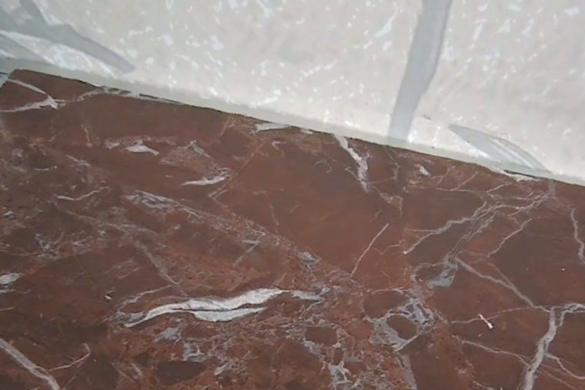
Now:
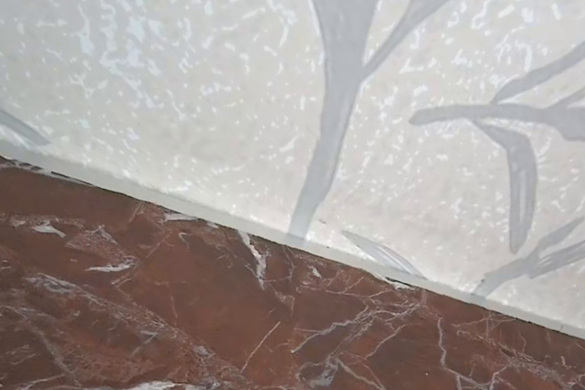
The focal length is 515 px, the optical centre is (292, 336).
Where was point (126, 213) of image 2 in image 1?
[216, 127]
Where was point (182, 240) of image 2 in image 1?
[276, 149]
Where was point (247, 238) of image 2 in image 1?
[345, 141]
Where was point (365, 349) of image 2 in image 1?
[487, 247]
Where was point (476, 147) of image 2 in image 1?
out of view
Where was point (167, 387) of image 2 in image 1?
[274, 294]
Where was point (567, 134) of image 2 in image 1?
out of view
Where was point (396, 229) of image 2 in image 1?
[514, 115]
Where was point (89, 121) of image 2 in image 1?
[172, 36]
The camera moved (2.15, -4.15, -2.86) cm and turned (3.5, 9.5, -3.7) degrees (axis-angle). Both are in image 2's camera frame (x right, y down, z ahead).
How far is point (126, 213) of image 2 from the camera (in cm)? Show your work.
Match in image 1: (216, 127)
Lens distortion: small, but non-square pixels can throw off triangulation
Depth ≈ 44.4 cm
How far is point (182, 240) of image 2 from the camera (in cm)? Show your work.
Match in image 1: (276, 149)
Lens distortion: small, but non-square pixels can throw off triangulation
Depth ≈ 44.4 cm
